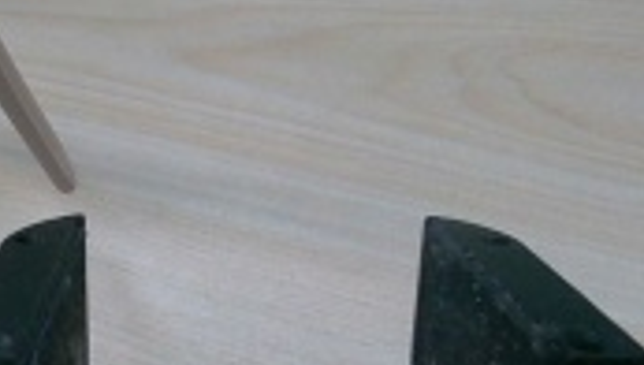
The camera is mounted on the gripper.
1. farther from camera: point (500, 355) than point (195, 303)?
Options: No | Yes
No
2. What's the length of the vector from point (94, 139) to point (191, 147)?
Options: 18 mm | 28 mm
28 mm
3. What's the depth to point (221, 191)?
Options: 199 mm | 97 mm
199 mm
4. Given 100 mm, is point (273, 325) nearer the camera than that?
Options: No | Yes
No
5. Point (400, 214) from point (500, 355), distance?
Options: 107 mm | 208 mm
107 mm
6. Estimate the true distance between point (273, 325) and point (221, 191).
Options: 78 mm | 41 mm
41 mm
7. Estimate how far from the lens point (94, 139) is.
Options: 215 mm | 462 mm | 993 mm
215 mm
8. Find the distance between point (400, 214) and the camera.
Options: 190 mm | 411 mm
190 mm
